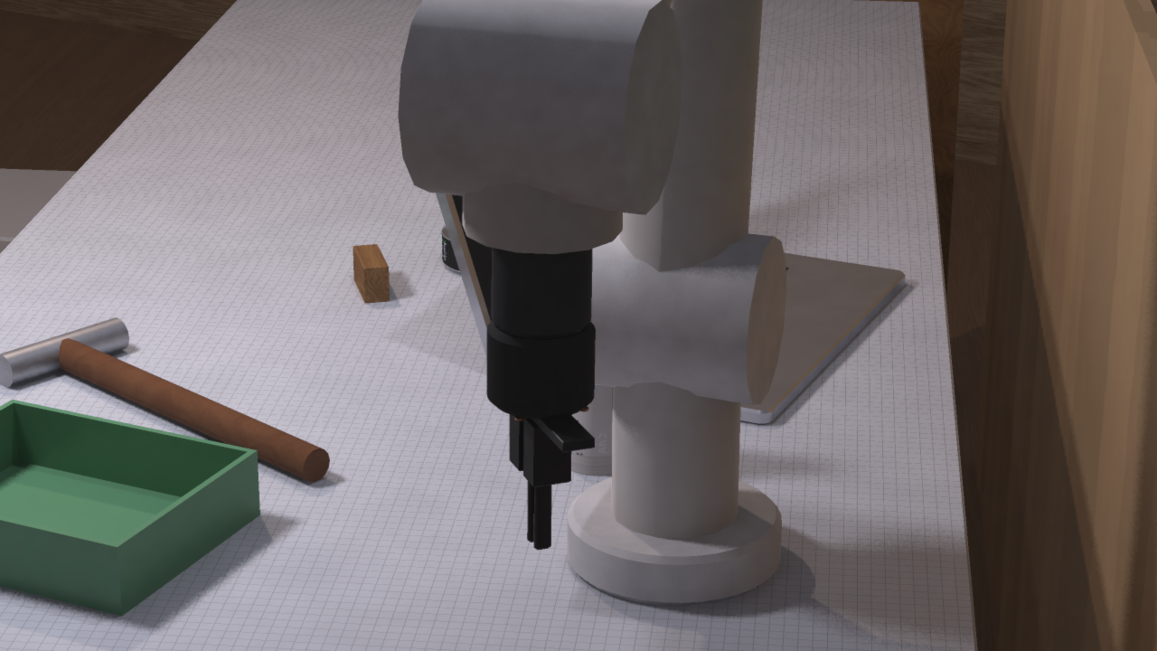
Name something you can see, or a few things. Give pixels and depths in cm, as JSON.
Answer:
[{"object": "block", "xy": [371, 273], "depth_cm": 212.7}, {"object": "hammer", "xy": [158, 394], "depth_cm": 189.9}]

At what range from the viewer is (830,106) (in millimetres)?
2685

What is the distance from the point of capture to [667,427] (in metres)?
1.614

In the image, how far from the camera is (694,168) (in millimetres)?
1564

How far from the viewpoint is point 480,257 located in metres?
1.978

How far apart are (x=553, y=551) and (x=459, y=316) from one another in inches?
17.50

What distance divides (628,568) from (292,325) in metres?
0.557

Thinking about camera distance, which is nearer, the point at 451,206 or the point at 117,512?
the point at 117,512

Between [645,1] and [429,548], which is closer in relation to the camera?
[645,1]

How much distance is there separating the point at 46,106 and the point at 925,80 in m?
2.527

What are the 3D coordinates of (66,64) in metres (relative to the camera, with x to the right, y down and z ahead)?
(-1.040, -0.530, 5.151)

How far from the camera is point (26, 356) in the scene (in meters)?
1.962

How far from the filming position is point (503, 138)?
1.254m

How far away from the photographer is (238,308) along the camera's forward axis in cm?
212.4

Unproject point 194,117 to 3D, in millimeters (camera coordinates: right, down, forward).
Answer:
(-399, -216, 2639)

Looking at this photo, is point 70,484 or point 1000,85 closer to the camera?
point 70,484

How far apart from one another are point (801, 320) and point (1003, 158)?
105.6cm

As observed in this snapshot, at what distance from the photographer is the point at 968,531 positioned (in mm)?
3154
